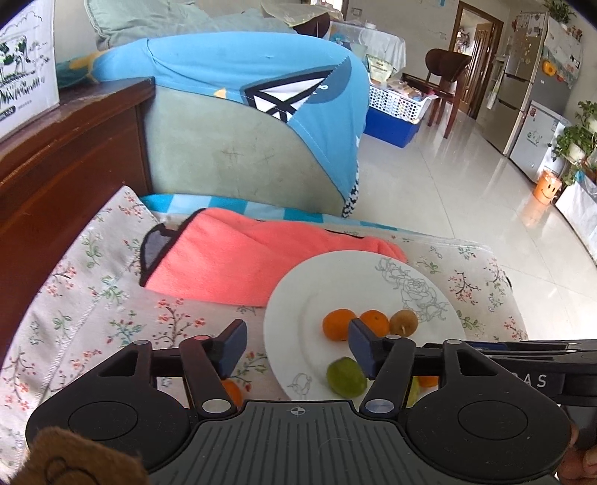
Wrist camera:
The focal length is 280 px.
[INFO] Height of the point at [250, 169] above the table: 4.8cm
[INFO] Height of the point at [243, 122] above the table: 11.8cm
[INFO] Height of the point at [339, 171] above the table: 6.6cm
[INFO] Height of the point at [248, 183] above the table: 2.4cm
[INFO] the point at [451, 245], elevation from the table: 0.0cm
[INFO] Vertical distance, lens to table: 22.3cm
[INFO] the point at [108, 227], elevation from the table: 3.1cm
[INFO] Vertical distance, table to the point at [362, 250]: 1.6cm
